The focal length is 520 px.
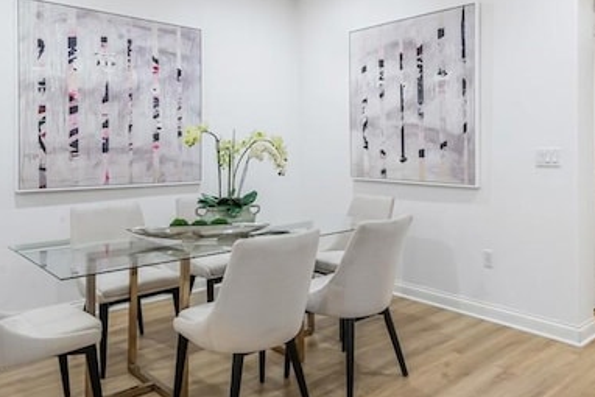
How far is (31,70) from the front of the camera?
3676mm

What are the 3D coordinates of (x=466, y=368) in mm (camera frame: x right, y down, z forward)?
(940, 939, 2833)

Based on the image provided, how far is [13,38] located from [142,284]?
6.16 feet

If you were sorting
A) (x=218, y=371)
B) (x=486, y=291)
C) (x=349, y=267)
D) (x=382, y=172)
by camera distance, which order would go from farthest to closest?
(x=382, y=172)
(x=486, y=291)
(x=218, y=371)
(x=349, y=267)

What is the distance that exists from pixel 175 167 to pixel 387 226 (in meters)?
2.32

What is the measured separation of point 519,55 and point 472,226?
123 centimetres

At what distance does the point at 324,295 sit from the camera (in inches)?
104

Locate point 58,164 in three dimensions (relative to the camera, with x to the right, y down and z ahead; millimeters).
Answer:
(-1598, -242, 3798)

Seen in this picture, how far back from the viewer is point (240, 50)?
467cm

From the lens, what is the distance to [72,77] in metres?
3.81

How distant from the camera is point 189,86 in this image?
4348 mm

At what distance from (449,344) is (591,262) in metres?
1.05

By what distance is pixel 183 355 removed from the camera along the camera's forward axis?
8.04 feet

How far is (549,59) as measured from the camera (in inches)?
120

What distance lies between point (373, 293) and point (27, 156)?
98.8 inches

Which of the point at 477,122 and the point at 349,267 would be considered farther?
the point at 477,122

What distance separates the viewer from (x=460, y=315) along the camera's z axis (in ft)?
12.1

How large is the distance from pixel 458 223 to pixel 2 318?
9.06ft

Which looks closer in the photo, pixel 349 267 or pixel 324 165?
pixel 349 267

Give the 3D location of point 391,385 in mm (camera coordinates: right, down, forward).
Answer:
(494, 960, 2694)

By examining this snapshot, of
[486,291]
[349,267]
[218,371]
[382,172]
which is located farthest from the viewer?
[382,172]

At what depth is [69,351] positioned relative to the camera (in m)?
2.31
